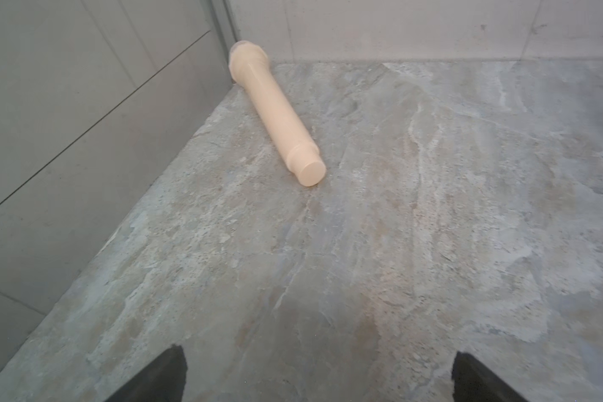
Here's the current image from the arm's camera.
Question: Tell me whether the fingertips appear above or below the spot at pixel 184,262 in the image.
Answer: below

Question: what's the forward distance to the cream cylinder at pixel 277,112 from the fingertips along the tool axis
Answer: 22.2 centimeters

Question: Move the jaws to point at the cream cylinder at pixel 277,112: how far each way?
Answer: left: 3.6 centimeters, then up: 3.4 centimeters

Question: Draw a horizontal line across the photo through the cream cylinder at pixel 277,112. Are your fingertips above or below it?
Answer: below

